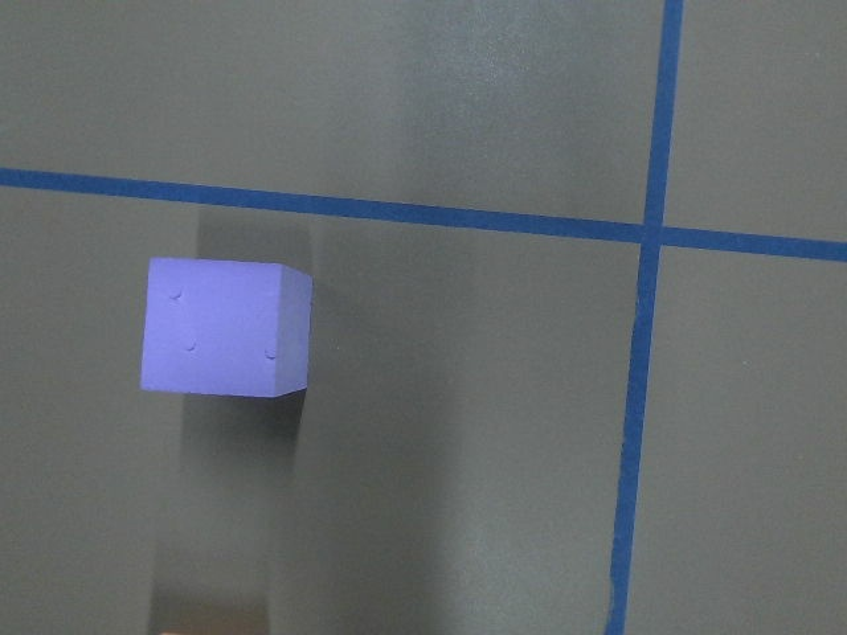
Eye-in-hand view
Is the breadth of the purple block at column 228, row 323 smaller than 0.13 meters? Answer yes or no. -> yes
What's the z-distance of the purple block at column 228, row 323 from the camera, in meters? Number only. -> 0.274
